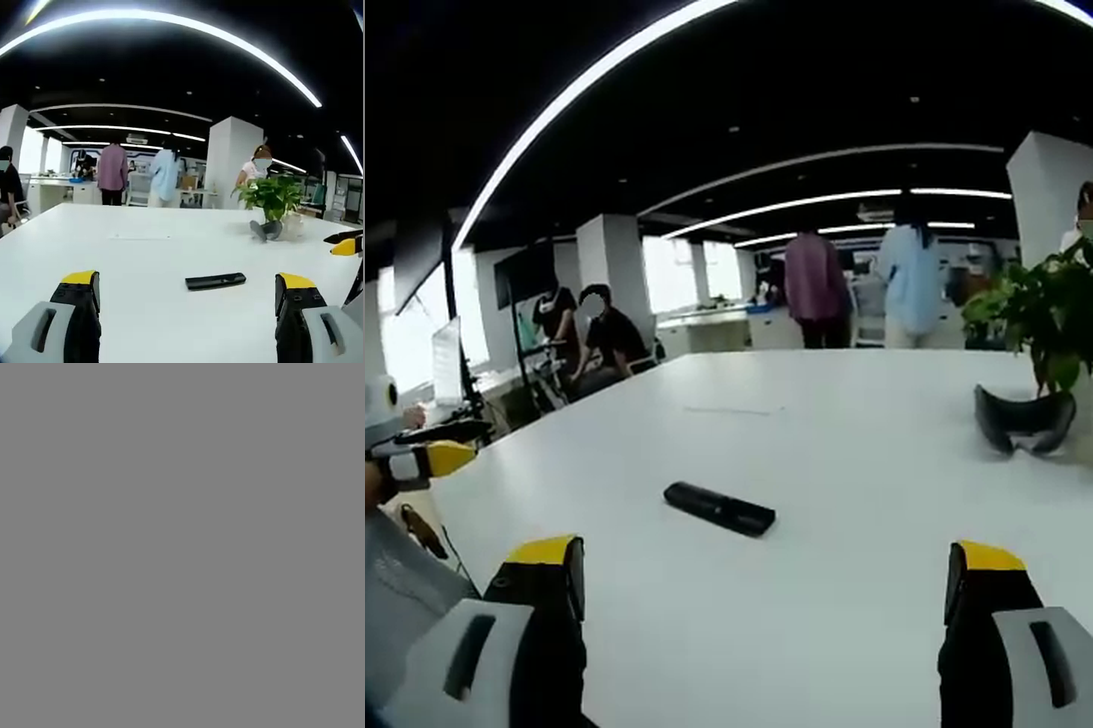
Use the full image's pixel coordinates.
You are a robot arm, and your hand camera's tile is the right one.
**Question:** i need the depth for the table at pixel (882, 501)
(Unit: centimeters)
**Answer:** 30.5 cm

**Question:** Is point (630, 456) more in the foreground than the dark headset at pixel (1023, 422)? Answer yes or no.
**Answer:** No

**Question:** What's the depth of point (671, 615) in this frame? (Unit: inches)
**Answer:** 8.2 in

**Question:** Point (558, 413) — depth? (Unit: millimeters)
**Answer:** 826 mm

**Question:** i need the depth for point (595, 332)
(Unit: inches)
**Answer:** 83.7 in

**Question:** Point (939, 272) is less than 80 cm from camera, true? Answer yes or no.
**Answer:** No

